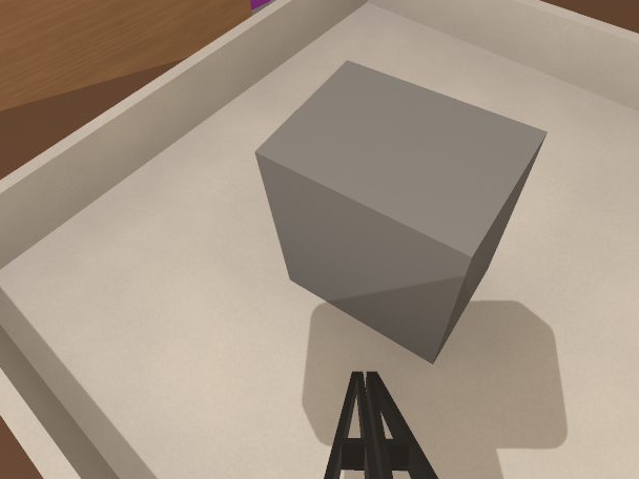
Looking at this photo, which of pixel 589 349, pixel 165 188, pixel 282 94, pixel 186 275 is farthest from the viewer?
pixel 282 94

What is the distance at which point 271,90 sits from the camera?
19.0cm

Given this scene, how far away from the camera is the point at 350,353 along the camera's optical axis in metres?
0.126

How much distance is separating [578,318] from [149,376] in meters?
0.117

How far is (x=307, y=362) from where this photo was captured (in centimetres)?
12.6

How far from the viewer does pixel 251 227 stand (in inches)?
6.00

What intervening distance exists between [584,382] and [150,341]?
116 mm

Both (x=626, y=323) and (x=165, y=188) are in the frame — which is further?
(x=165, y=188)

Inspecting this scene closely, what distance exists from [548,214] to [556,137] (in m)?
0.035

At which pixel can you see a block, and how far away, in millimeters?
(394, 200), 86 millimeters

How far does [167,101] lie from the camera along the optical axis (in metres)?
0.165

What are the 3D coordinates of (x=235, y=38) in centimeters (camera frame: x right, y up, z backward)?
(-3.1, 7.4, -17.3)

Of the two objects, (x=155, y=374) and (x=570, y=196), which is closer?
(x=155, y=374)

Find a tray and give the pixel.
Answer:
[253, 366]

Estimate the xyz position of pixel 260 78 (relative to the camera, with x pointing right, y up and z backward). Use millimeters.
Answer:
(-24, 66, -193)

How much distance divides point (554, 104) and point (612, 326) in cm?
8.8

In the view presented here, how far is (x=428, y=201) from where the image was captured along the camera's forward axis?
8.5 centimetres

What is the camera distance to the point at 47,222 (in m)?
0.155

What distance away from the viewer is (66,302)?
0.467ft
